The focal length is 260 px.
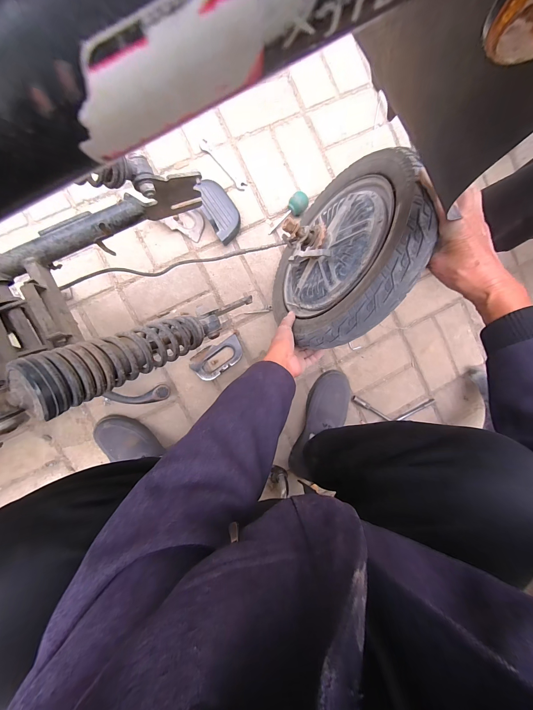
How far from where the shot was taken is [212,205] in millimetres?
603

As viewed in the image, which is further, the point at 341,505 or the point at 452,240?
the point at 452,240

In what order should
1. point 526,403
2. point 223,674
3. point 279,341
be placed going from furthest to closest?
point 279,341
point 526,403
point 223,674

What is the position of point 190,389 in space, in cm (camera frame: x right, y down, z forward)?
(-19.0, 8.7, 64.7)

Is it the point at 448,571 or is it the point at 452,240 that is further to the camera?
the point at 452,240

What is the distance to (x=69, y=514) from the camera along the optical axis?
227 millimetres

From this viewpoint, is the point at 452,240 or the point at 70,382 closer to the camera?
the point at 70,382

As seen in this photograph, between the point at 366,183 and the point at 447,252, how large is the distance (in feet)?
0.700

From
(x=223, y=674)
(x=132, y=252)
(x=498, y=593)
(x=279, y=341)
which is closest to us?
(x=223, y=674)

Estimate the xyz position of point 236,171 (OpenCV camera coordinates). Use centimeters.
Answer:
(-7.4, -45.2, 63.3)

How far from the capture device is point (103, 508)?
0.819 ft

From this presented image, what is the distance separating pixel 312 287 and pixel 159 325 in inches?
11.72

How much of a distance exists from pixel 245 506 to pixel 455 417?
720 mm

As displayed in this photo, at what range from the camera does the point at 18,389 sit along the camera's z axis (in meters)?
0.175

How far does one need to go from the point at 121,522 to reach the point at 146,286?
0.538 m

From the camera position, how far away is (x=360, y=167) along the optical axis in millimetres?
464

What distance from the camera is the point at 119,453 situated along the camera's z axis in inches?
23.27

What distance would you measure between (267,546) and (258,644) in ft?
0.173

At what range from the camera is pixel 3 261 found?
34.7 centimetres

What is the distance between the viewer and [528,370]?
278 mm

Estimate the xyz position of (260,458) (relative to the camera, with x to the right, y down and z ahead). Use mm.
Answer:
(-7, 129, 320)

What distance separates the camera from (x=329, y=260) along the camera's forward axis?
1.458ft

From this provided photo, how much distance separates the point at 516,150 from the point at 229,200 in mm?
809
